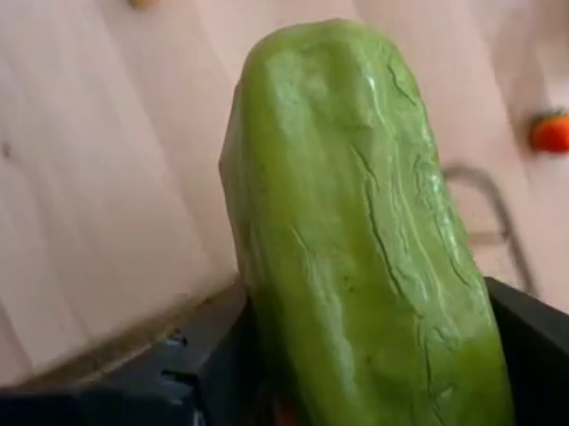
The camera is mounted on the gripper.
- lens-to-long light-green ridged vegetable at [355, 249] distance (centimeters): 7.4
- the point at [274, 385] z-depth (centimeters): 8.2
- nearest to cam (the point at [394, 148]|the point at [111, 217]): point at [394, 148]
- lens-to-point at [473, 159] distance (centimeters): 30.7
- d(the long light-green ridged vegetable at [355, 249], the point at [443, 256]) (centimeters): 1.6
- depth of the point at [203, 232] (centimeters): 25.3
